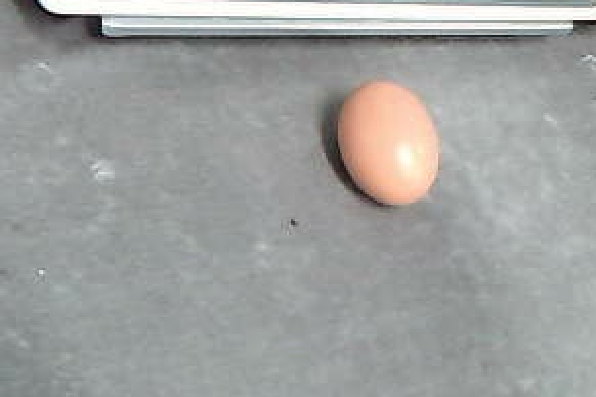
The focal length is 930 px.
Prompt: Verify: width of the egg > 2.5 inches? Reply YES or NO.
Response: NO

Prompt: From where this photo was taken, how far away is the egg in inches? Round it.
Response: 16 inches

